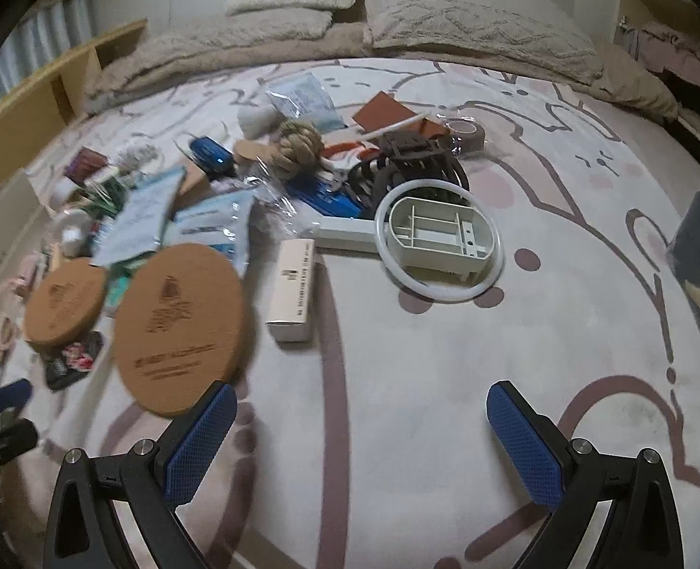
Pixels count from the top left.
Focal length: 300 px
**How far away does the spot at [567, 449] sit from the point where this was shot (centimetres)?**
I'd estimate 5.6 cm.

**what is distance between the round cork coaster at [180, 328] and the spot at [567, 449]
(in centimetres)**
It's about 17.1 cm.

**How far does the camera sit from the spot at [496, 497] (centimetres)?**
Close to 9.2 cm.

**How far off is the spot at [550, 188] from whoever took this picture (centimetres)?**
Looks like 22.0 cm.

